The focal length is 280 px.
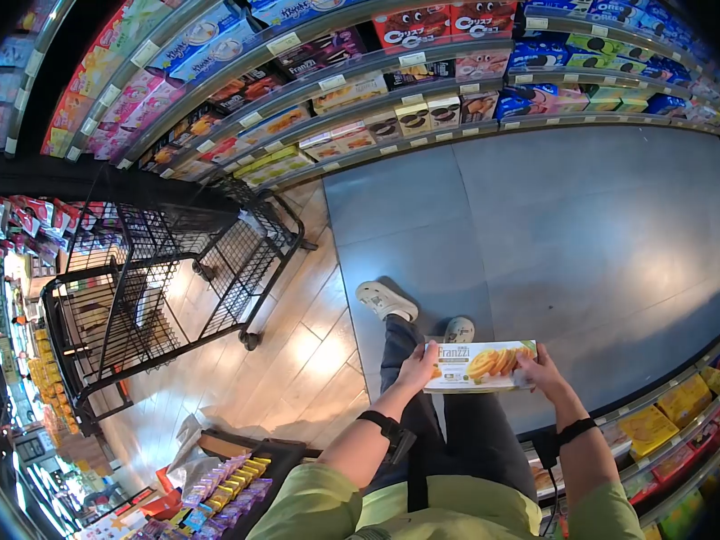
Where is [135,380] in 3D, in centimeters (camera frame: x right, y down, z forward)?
(-249.1, 121.9, 213.1)

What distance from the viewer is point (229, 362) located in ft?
5.049

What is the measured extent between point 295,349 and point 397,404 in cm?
107.1

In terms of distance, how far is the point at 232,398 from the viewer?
1.580m

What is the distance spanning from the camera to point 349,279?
4.235 ft

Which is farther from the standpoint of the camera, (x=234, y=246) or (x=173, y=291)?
(x=173, y=291)

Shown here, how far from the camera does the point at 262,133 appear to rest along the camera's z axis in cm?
82.2

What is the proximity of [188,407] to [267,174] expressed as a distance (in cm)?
200.3

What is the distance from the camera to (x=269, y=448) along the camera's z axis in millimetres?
1300

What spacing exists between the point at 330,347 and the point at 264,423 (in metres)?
0.803

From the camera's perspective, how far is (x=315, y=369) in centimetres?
138.0

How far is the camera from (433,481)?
1.092ft

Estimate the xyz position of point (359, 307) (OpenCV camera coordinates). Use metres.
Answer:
(-0.004, 0.169, 1.250)

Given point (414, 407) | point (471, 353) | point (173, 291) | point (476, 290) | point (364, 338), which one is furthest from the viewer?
point (173, 291)

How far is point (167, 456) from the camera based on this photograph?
2.005 m

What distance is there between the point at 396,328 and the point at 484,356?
533 mm

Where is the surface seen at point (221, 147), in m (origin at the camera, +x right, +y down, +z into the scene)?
(-0.487, -0.436, 0.820)

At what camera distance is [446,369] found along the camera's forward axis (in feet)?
1.609

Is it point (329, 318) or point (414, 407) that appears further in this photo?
point (329, 318)

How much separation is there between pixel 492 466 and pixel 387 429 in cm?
22.8

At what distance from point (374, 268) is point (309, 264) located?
1.054ft

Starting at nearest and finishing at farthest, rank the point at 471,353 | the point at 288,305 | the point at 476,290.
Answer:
the point at 471,353
the point at 476,290
the point at 288,305
